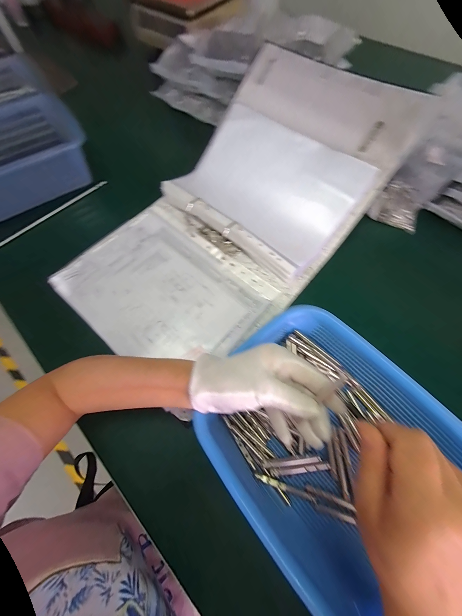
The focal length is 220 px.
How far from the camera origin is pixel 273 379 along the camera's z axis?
0.639 ft

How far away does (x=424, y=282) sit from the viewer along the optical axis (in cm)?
45.4

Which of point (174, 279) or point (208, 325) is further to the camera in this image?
point (174, 279)

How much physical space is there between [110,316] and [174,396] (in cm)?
20.3

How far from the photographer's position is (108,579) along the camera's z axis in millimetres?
185

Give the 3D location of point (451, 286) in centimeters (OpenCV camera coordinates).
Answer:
(42.0, -4.1, 42.5)

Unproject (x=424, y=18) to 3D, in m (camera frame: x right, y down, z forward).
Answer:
(0.544, -0.816, 0.630)

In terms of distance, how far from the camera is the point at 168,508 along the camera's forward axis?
442 millimetres

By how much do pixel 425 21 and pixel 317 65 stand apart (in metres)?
0.607

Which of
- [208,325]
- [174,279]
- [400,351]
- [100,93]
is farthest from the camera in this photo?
[100,93]

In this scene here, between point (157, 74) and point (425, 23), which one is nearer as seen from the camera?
point (157, 74)

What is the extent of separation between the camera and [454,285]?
0.422 m

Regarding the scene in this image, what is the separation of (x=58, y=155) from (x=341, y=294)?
0.631 m

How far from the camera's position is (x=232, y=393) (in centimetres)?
18.5

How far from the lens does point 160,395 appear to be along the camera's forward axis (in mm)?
227

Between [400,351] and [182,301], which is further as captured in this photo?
[400,351]

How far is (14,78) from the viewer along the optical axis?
0.531 m

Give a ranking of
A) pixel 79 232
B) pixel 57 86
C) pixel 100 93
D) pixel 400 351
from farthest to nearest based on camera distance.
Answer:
pixel 100 93 → pixel 57 86 → pixel 79 232 → pixel 400 351

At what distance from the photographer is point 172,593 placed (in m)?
0.256

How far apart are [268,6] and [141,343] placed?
0.784 meters

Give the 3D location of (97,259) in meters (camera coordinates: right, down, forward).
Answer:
(-0.239, -0.087, 0.399)

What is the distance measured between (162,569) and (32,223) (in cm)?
59.0

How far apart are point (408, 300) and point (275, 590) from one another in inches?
21.67
